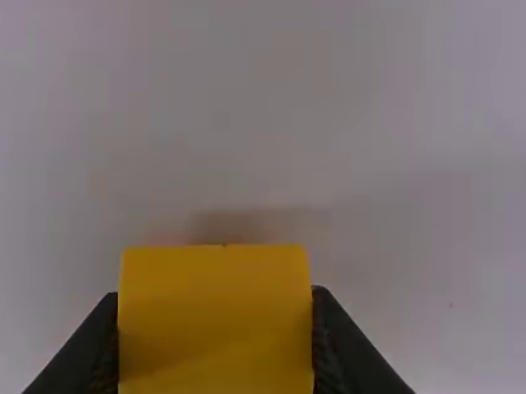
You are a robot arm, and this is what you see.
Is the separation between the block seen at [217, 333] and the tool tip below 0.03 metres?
Yes
